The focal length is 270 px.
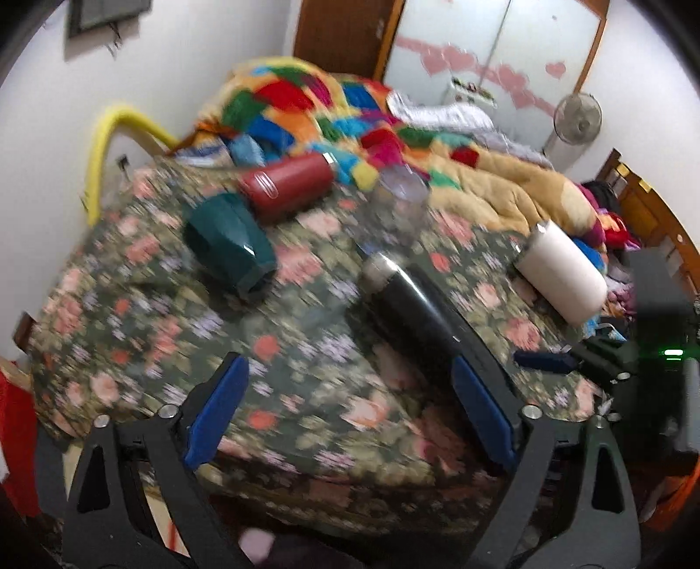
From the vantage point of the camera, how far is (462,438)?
192 millimetres

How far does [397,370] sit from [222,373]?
0.529 ft

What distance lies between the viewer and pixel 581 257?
0.24 metres

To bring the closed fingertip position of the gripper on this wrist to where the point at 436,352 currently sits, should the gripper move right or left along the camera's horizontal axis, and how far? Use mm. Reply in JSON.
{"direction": "right", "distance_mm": 62}

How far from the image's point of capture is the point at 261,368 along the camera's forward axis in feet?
0.67

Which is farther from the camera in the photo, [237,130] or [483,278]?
[237,130]

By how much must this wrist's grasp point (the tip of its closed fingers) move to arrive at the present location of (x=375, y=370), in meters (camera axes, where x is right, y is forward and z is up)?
(0.021, 0.089, -0.041)

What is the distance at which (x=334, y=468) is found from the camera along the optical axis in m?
0.17

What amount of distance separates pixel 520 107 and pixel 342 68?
66.01 inches

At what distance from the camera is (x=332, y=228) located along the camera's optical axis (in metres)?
0.31

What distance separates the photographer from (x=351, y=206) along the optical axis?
13.20 inches

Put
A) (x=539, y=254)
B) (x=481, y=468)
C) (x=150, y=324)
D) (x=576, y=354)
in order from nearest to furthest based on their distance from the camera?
(x=576, y=354) → (x=481, y=468) → (x=150, y=324) → (x=539, y=254)

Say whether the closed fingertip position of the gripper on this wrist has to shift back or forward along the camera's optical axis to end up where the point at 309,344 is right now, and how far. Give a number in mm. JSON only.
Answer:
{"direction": "forward", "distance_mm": 93}

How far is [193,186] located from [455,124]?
807 millimetres

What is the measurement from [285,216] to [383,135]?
1.532 ft

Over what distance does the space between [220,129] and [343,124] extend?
1.181 ft

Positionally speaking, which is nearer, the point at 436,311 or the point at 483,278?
the point at 436,311

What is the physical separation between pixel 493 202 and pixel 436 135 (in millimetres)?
279

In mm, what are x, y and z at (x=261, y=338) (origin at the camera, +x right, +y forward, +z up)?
(-77, 219, -49)

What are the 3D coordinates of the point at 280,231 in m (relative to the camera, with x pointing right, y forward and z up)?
(-0.079, 0.292, 0.056)

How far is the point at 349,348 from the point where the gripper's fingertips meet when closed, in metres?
0.10

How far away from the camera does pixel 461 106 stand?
83.9cm

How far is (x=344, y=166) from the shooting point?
21.27 inches

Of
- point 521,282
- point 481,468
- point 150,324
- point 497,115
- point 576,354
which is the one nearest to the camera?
point 576,354

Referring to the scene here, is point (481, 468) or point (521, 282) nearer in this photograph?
point (481, 468)

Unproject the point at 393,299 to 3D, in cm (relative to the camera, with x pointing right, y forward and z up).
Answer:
(3.2, 19.7, -1.3)

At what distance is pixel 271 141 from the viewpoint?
0.52 meters
